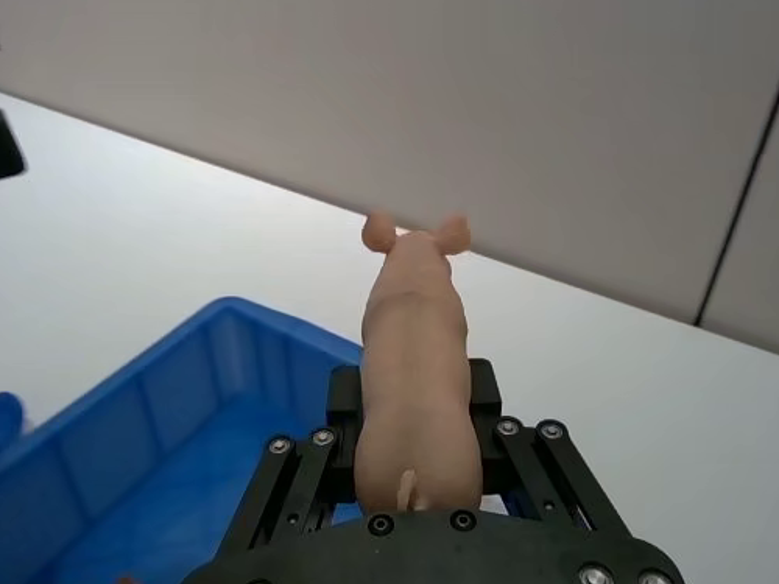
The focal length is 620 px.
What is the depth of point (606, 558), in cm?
10.0
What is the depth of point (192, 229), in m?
0.550
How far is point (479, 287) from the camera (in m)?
0.488
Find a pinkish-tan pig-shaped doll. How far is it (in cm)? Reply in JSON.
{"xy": [418, 461], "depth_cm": 12.9}
